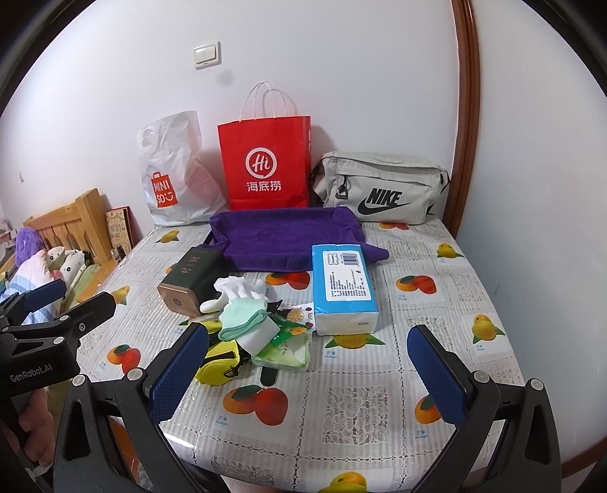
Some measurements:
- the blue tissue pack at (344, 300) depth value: 32 centimetres.
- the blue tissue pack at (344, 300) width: 9 centimetres.
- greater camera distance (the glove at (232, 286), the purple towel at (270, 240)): The purple towel.
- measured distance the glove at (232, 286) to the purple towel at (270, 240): 23 centimetres.
